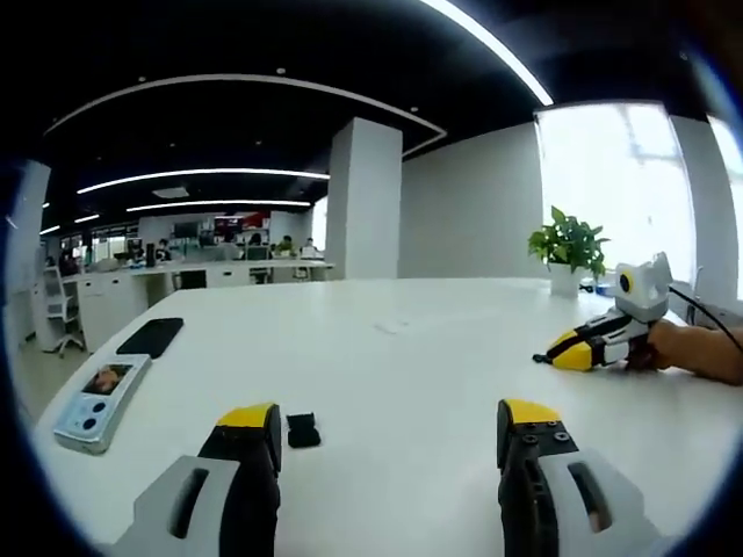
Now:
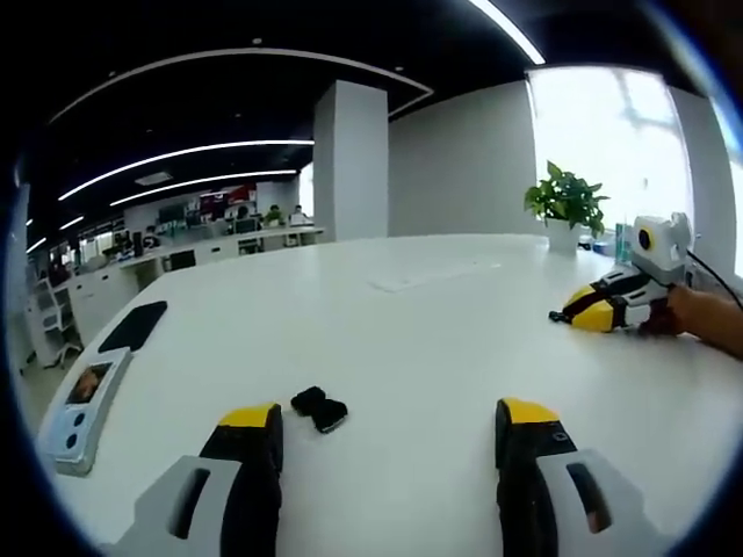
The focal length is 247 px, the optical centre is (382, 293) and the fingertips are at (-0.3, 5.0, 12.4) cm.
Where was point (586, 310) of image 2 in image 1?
[566, 351]
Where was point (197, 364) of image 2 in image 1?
[213, 379]
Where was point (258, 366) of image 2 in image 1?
[266, 387]
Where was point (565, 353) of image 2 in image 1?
[548, 390]
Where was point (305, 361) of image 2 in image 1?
[307, 388]
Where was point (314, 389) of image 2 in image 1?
[309, 415]
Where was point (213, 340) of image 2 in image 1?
[227, 360]
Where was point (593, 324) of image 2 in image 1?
[573, 363]
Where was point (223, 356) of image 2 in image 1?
[236, 375]
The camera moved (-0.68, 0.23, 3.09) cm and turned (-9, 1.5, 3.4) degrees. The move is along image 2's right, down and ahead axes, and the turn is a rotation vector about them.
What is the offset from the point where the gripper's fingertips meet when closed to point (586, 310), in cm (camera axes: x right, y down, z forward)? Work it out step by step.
Match in image 1: (566, 351)
Lens distortion: too large to triangulate
Depth ≈ 19.3 cm
Right of the camera ≈ 21.5 cm
Down from the camera ≈ 1.8 cm
From the fingertips = (right, down, depth) - fingertips = (21.5, 1.8, 19.3) - (-0.3, 5.0, 12.4) = (21.8, -3.2, 6.9) cm
Would the fingertips close on that exact spot? no
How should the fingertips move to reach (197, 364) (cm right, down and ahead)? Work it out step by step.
Match in image 1: (213, 379)
Lens distortion: too large to triangulate
Depth ≈ 15.3 cm
Right of the camera ≈ -15.1 cm
Down from the camera ≈ 5.8 cm
From the fingertips = (right, down, depth) - fingertips = (-15.1, 5.8, 15.3) - (-0.3, 5.0, 12.4) = (-14.8, 0.8, 2.9) cm
Would the fingertips close on that exact spot? no
